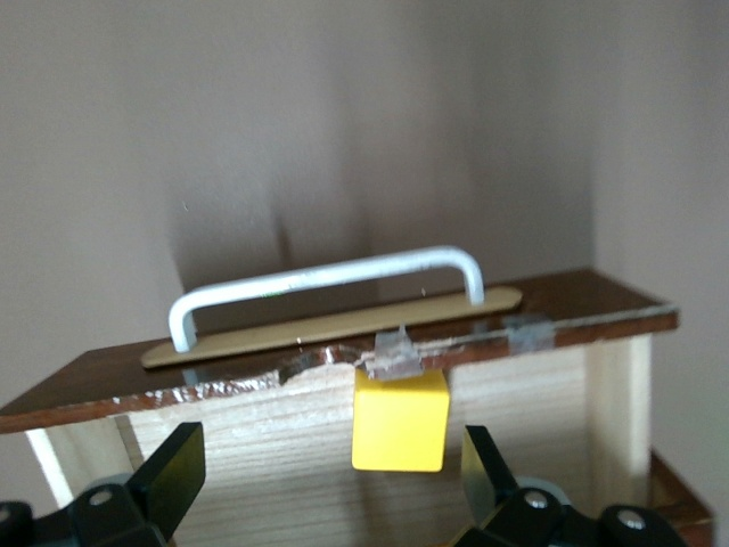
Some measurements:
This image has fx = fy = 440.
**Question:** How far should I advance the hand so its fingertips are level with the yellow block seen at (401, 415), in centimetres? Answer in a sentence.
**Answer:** For the fingertips to be even with the yellow block seen at (401, 415), the arm must advance 5.7 cm.

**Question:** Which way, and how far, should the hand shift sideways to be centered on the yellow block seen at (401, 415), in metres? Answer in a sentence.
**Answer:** To be in line with the yellow block seen at (401, 415), the fingertips should slide 0.029 m right.

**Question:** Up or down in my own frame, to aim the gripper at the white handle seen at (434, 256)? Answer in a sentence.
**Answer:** In the gripper frame, pointing straight at the white handle seen at (434, 256) requires the gripper to move up.

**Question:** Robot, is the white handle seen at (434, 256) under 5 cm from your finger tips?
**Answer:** No.

